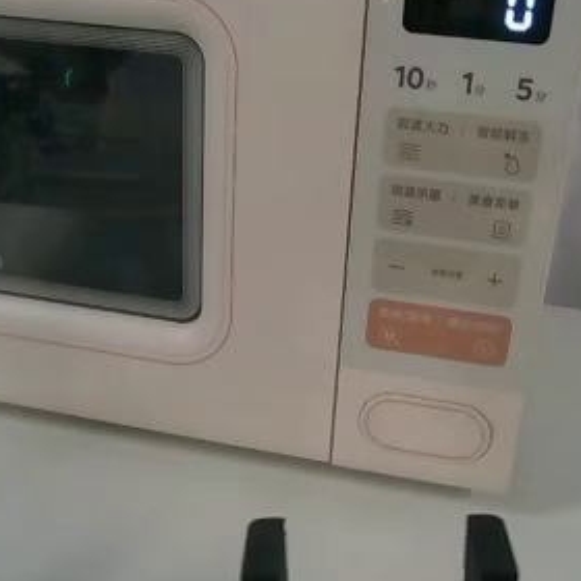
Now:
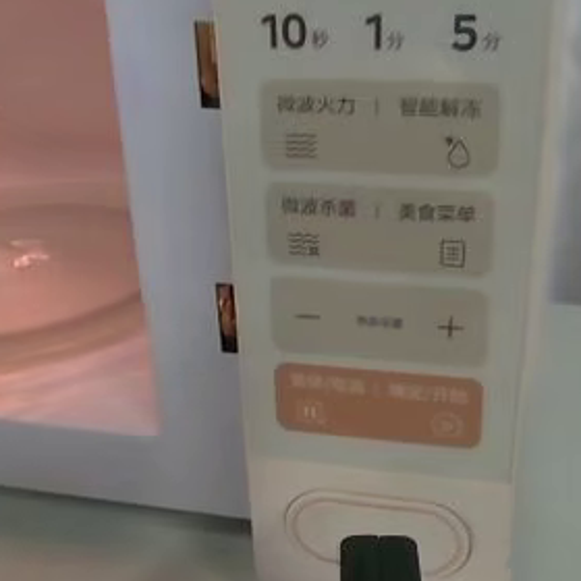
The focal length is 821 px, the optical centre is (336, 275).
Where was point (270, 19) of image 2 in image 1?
[401, 69]
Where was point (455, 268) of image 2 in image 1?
[502, 240]
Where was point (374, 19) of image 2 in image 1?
[468, 75]
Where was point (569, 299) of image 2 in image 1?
[556, 303]
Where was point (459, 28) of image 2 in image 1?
[521, 86]
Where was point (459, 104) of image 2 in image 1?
[516, 133]
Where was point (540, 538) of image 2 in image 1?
[531, 457]
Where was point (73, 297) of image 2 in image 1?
hidden
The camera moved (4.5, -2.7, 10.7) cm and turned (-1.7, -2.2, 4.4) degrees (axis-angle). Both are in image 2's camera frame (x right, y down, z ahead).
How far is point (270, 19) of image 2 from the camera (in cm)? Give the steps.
Match in image 1: (401, 69)
Lens distortion: small
With the camera's turn undone = (401, 69) rotated by (1.7, 2.2, -4.4) degrees = (416, 37)
Shift in x = 416 − 270 = 146 px
Pixels from centre = 416 − 336 = 80 px
Depth = (focal length × move right − pixels from centre × move ahead) / shift = (821 × 4.5 − 80 × 10.7) / 146 = (3694.5 − 856) / 146 = 2838.5 / 146 = 19.4 cm
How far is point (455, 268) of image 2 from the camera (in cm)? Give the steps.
Match in image 1: (502, 240)
Lens distortion: small
With the camera's turn undone = (502, 240) rotated by (1.7, 2.2, -4.4) degrees = (531, 201)
Shift in x = 531 − 455 = 76 px
Pixels from centre = 531 − 336 = 195 px
Depth = (focal length × move right − pixels from centre × move ahead) / shift = (821 × 4.5 − 195 × 10.7) / 76 = (3694.5 − 2086.5) / 76 = 1608 / 76 = 21.2 cm
